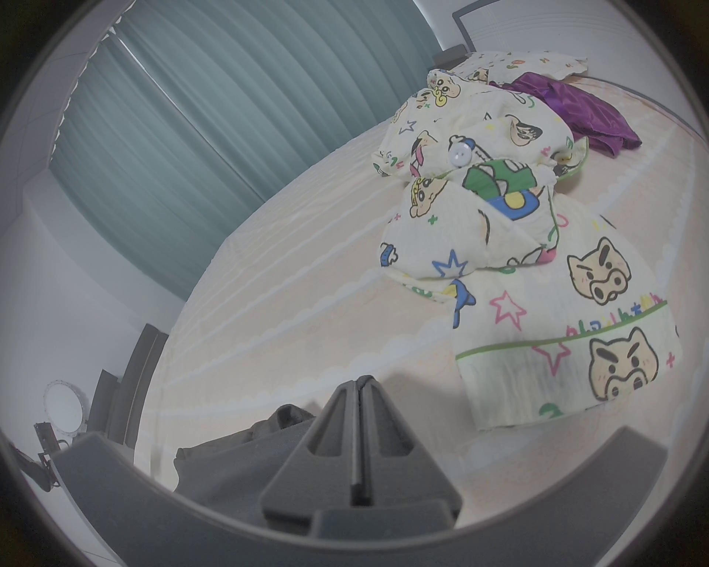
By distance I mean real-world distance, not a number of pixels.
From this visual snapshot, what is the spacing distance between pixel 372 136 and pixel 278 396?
0.850 metres

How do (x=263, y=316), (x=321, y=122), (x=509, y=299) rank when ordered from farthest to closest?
(x=321, y=122), (x=263, y=316), (x=509, y=299)

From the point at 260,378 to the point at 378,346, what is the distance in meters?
0.133

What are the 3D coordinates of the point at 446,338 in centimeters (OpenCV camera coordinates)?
(5.8, 3.4, 11.0)

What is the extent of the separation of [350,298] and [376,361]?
67mm

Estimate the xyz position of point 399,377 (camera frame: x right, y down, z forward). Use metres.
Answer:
(0.029, 0.059, 0.112)

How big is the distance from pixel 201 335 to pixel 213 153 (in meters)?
1.359

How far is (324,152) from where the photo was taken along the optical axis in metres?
1.151

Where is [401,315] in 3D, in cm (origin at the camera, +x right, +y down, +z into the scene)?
(3.5, 2.3, 13.8)

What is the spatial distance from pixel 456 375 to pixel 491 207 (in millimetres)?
98

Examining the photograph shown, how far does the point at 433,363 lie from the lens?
10.6 centimetres

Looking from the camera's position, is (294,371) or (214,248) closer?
(294,371)

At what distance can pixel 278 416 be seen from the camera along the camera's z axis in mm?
108

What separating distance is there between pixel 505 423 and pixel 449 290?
0.262ft

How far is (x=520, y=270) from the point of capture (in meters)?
0.098

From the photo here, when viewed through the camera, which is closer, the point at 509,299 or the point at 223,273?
the point at 509,299

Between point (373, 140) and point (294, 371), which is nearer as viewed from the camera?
point (294, 371)

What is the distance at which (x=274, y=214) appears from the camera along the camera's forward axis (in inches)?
24.22

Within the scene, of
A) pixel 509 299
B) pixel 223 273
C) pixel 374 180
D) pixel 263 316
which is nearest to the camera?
pixel 509 299

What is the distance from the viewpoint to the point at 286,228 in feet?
1.367

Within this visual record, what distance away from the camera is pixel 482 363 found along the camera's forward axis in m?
0.079

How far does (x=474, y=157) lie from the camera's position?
0.095 meters

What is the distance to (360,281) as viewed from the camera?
18.3cm
